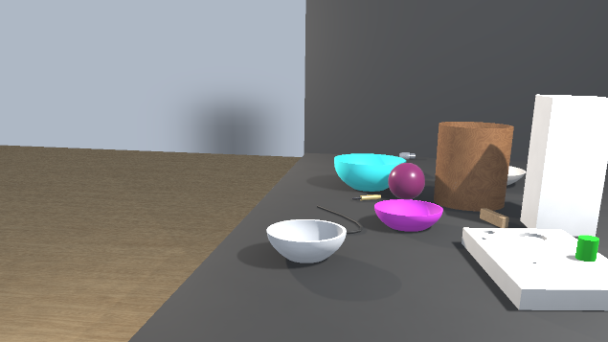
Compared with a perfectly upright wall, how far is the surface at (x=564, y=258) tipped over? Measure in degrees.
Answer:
90 degrees
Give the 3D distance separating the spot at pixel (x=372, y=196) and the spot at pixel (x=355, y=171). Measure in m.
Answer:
0.057m
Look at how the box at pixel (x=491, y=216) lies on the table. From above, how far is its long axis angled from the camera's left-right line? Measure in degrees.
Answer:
74 degrees
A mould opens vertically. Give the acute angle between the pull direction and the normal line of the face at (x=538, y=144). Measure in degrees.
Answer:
90 degrees
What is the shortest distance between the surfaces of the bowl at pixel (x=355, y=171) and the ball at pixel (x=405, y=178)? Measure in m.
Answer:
0.008m
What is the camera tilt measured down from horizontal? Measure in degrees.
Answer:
10 degrees
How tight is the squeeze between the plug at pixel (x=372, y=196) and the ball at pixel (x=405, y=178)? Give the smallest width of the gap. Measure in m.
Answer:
0.017m
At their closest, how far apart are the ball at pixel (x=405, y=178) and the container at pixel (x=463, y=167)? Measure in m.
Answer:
0.015m
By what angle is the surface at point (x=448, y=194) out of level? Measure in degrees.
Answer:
89 degrees
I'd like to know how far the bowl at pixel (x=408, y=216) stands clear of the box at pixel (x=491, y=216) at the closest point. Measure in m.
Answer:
0.073m
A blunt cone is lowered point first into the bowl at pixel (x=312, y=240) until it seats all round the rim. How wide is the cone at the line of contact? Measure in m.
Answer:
0.078m
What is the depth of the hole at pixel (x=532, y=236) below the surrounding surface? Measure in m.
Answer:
0.004m
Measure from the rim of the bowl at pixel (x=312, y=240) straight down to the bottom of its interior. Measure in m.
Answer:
0.022m
